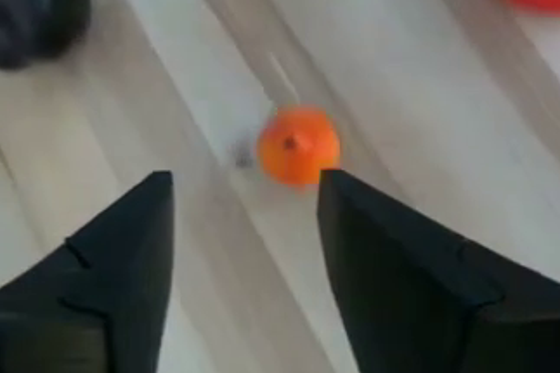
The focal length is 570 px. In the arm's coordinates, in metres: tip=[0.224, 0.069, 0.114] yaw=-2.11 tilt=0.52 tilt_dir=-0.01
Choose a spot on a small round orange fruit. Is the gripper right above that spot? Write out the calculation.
Small round orange fruit: pixel (299, 141)
Spot straight below the gripper: (311, 176)
Gap right in the picture: about -0.005 m
Gap up in the picture: about 0.014 m
Picture right, in the arm's axes = (cos(yaw), sin(yaw)) = (cos(-2.11), sin(-2.11)) = (-0.513, -0.858)
Picture up, in the arm's axes = (-sin(yaw), cos(yaw)) = (0.858, -0.513)
Move = gap right * picture right + gap up * picture up = -0.005 * (-0.513, -0.858) + 0.014 * (0.858, -0.513) = (0.015, -0.003) m
New position = tip + move = (0.224, 0.069) + (0.015, -0.003) = (0.239, 0.066) m
Length of the move = sqrt(0.015^2 + (-0.003)^2) = 0.015 m
Lined up (within 0.02 m)? 0.015 < 0.02, so yes
